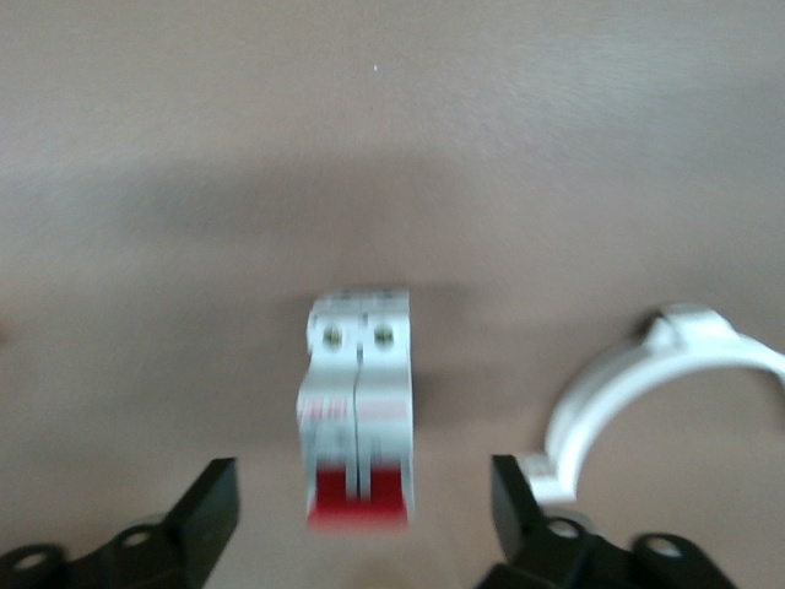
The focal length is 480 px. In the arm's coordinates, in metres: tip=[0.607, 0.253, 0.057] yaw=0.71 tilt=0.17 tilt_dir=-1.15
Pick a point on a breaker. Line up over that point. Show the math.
Breaker: pixel (357, 406)
Where the gripper would land: (364, 469)
Offset right in the picture ≈ 0.000 m
Offset up in the picture ≈ 0.029 m
Picture right, in the arm's axes = (cos(yaw), sin(yaw)) = (cos(0.71), sin(0.71)) = (0.758, 0.652)
Picture up, in the arm's axes = (-sin(yaw), cos(yaw)) = (-0.652, 0.758)
Move = offset right × picture right + offset up × picture up = 0.000 × (0.758, 0.652) + 0.029 × (-0.652, 0.758) = (-0.019, 0.022) m
New position = tip + move = (0.607, 0.253) + (-0.019, 0.022) = (0.588, 0.275) m
Length of the move = √((-0.019)² + 0.022²) = 0.029 m
Lined up before moving (within 0.02 m)? 0.029 ≥ 0.02, so no
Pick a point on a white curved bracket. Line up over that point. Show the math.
White curved bracket: pixel (638, 381)
Where the gripper would land: (364, 469)
Offset right in the picture ≈ 0.109 m
Offset up in the picture ≈ 0.015 m
Picture right, in the arm's axes = (cos(yaw), sin(yaw)) = (cos(0.71), sin(0.71)) = (0.758, 0.652)
Picture up, in the arm's axes = (-sin(yaw), cos(yaw)) = (-0.652, 0.758)
Move = offset right × picture right + offset up × picture up = 0.109 × (0.758, 0.652) + 0.015 × (-0.652, 0.758) = (0.073, 0.082) m
New position = tip + move = (0.607, 0.253) + (0.073, 0.082) = (0.680, 0.335) m
Length of the move = √(0.073² + 0.082²) = 0.110 m
Lined up before moving (within 0.02 m)? 0.110 ≥ 0.02, so no
